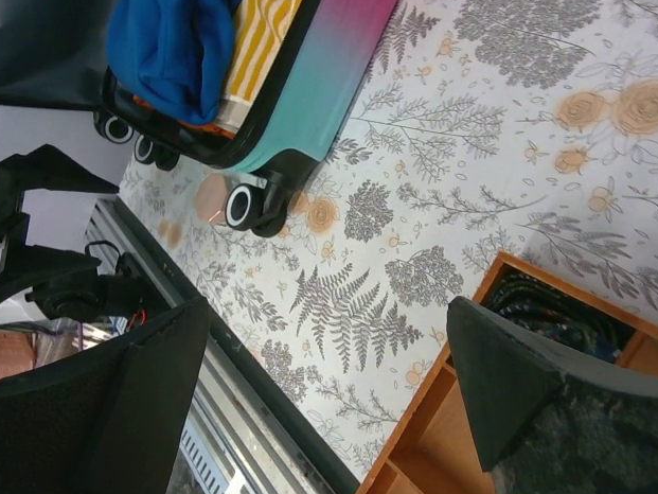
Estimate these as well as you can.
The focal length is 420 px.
Q1. Depth estimate for the spot at column 43, row 429, please. [cm]
A1. 6.4

Q2. The spot at column 121, row 181 — depth? [cm]
A2. 79.3

Q3. The spot at column 69, row 51 and the spot at column 610, row 126: distance? [cm]
A3. 70.9

Q4. 13 cm — is the spot at column 626, row 236 closer than that to the camera?
A4. No

